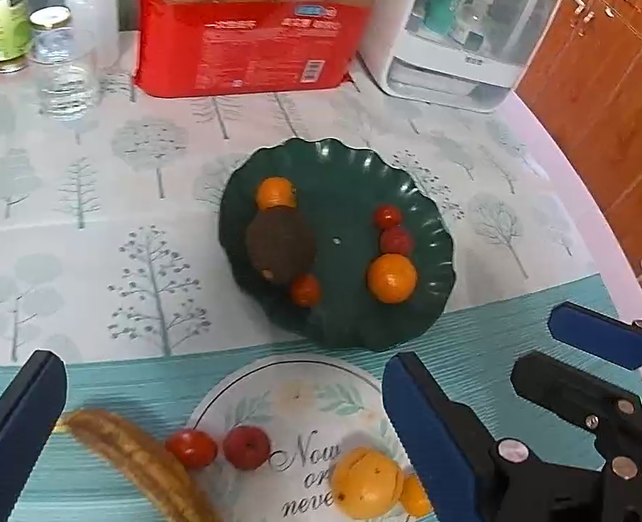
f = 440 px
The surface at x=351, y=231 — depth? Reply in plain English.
The camera is 44.6 cm from the surface at x=351, y=231.

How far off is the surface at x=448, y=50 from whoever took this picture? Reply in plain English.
Looks like 53.6 cm.

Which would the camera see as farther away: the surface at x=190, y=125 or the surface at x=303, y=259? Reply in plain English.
My answer is the surface at x=190, y=125.

